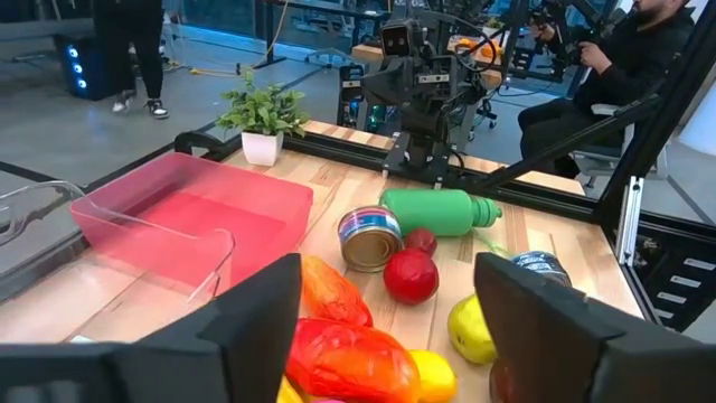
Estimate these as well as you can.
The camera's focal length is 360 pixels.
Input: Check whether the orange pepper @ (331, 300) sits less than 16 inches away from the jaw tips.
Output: Yes.
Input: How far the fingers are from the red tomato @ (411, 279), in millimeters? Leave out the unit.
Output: 324
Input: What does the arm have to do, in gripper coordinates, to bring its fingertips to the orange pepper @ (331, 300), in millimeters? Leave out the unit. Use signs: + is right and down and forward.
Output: [-41, 167, 226]
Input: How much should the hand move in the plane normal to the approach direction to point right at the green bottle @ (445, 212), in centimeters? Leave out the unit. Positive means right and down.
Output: [11.6, 13.8]
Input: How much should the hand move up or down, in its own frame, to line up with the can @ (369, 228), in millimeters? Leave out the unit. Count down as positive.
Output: 126
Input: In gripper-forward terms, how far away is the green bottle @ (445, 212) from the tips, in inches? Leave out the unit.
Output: 16.1
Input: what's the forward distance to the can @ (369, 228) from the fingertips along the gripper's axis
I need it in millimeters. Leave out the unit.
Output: 318
